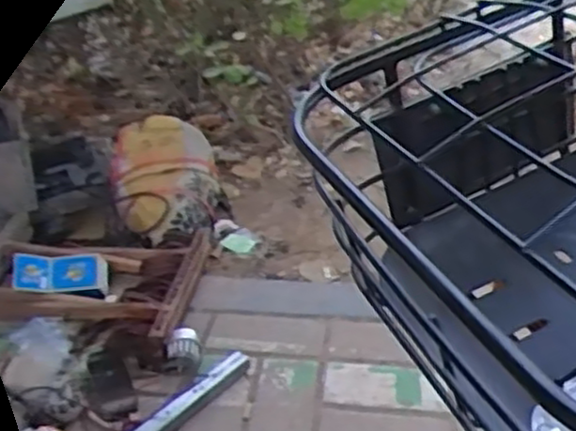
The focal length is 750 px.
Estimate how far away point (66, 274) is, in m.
1.249
